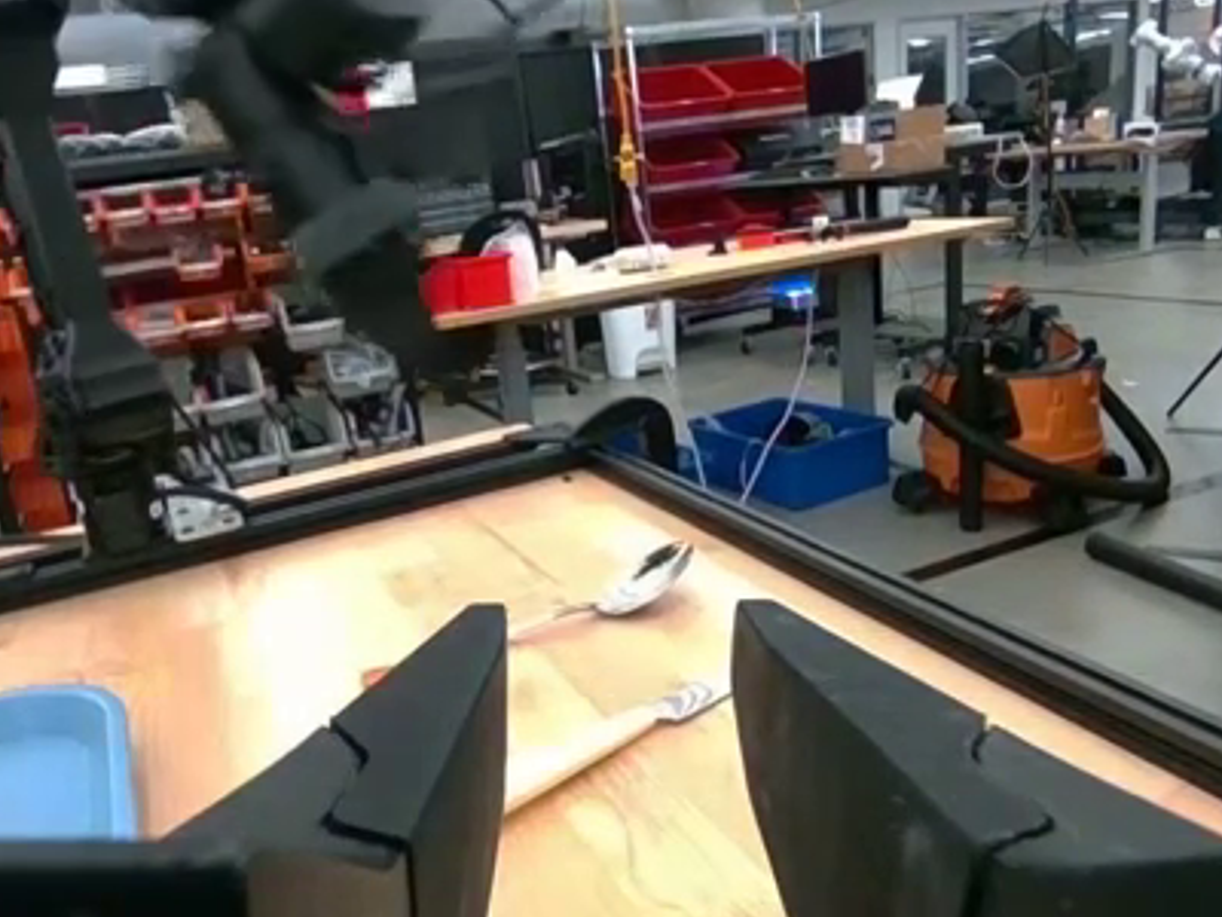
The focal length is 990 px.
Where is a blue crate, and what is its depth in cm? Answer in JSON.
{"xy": [826, 469], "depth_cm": 289.5}
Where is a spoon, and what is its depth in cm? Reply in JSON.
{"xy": [643, 588], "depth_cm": 57.1}
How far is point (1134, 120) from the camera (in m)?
4.824
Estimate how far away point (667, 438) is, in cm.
85.0
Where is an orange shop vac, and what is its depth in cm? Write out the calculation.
Position in the image: (1015, 392)
Edge pixels: (1025, 291), (1031, 508)
Size in the image = sqrt((1031 - 1025)^2 + (508 - 291)^2) = 217 px
Actual size: about 54.6 cm
Distance from the camera = focal length * actual size / size in the image = 990 * 54.6 / 217 = 249.1 cm
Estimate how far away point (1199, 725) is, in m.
0.380
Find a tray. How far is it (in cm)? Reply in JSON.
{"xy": [22, 753], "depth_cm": 49.7}
